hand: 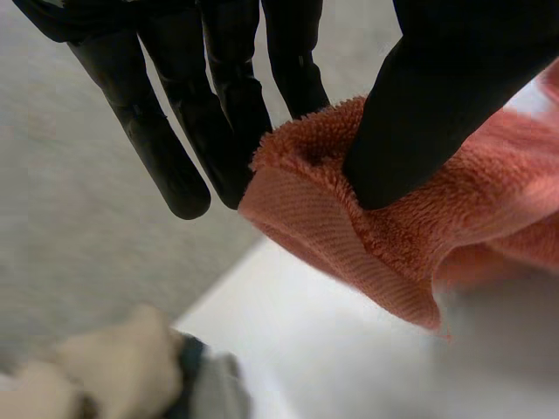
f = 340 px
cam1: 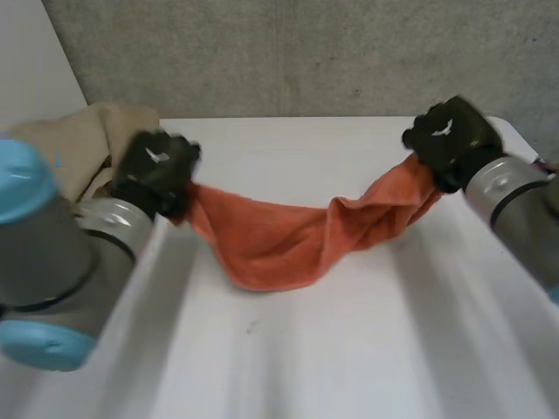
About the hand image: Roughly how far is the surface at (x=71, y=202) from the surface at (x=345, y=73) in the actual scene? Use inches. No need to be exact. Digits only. 23
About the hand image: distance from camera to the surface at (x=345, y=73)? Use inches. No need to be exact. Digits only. 29
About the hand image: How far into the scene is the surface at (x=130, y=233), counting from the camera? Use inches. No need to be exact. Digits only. 25
